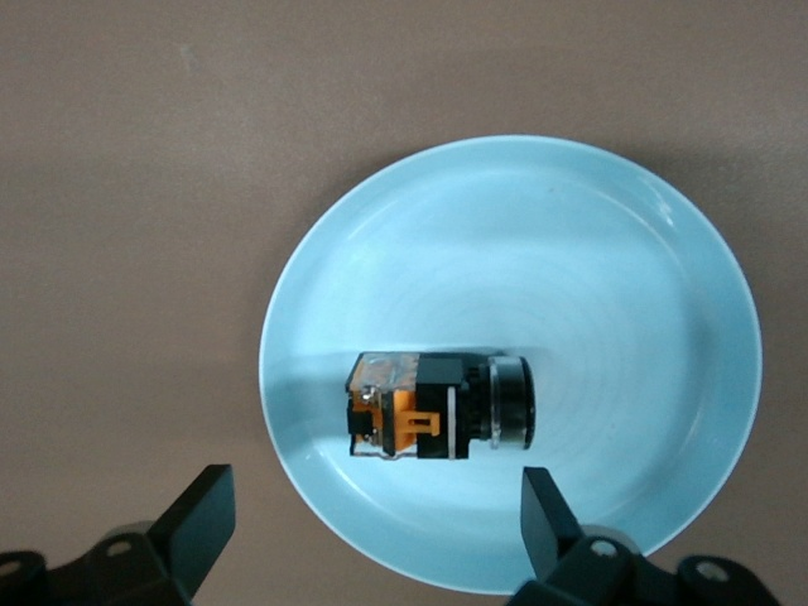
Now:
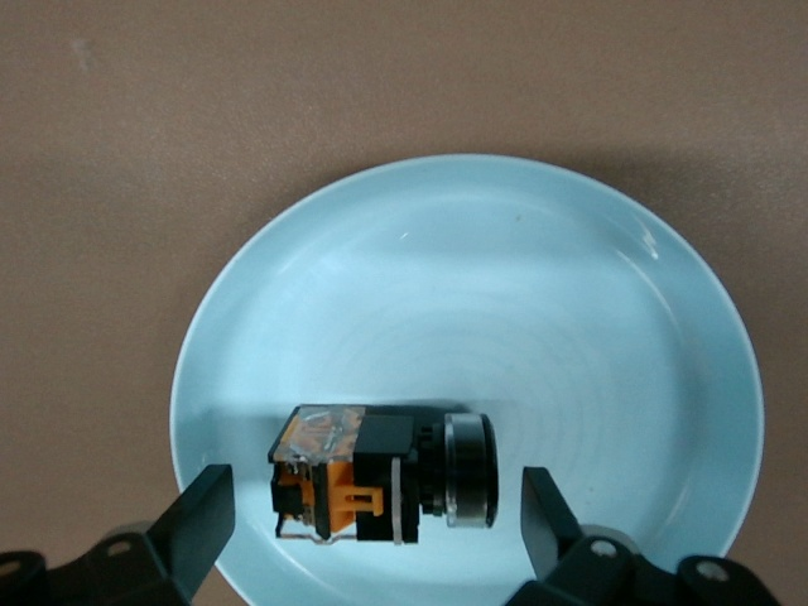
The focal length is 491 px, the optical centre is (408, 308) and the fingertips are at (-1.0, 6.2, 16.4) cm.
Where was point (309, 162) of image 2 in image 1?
[374, 144]
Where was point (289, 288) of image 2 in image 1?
[356, 251]
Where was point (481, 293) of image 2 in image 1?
[520, 255]
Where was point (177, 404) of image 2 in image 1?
[264, 354]
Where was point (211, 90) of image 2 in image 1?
[292, 84]
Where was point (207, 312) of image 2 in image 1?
[291, 272]
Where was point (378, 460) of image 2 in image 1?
[437, 389]
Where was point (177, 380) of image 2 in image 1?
[265, 333]
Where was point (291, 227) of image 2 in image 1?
[358, 201]
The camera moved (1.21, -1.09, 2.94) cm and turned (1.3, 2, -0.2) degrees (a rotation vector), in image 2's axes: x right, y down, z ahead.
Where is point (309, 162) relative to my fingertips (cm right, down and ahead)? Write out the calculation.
Match in image 1: (374, 144)
Lens distortion: small
Corrected for the turn = (374, 144) rotated by (-1.3, -2, 0.2) degrees = (358, 156)
Disparity in x = 358 − 309 = 49 px
Pixels from centre = 358 − 408 = -50 px
Depth = (focal length × move right − pixels from centre × move ahead) ÷ disparity = (491 × 1.21 − (-50) × 2.94) ÷ 49 = (594.11 − (-147)) ÷ 49 = 741.11 ÷ 49 = 15.1 cm
Right of the camera = (x − centre x) × depth ÷ focal length = (309 − 408) × 15.1 ÷ 491 = -3.0 cm
Down from the camera = (y − centre y) × depth ÷ focal length = (162 − 308) × 15.1 ÷ 491 = -4.5 cm
Offset = (right, down, depth) − fingertips = (-3.0, -4.5, 15.1) − (-1.0, 6.2, 16.4) = (-2.0, -10.7, -1.3) cm
Is that point where the fingertips would close? no
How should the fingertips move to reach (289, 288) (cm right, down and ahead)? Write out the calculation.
Match in image 1: (356, 251)
Lens distortion: small
Corrected for the turn = (356, 251) rotated by (-1.3, -2, 0.2) degrees = (339, 262)
Disparity in x = 339 − 289 = 50 px
Pixels from centre = 339 − 408 = -69 px
Depth = (focal length × move right − pixels from centre × move ahead) ÷ disparity = (491 × 1.21 − (-69) × 2.94) ÷ 50 = (594.11 − (-202.86)) ÷ 50 = 796.97 ÷ 50 = 15.9 cm
Right of the camera = (x − centre x) × depth ÷ focal length = (289 − 408) × 15.9 ÷ 491 = -3.9 cm
Down from the camera = (y − centre y) × depth ÷ focal length = (288 − 308) × 15.9 ÷ 491 = -0.6 cm
Offset = (right, down, depth) − fingertips = (-3.9, -0.6, 15.9) − (-1.0, 6.2, 16.4) = (-2.9, -6.8, -0.5) cm
Is that point where the fingertips would close? no
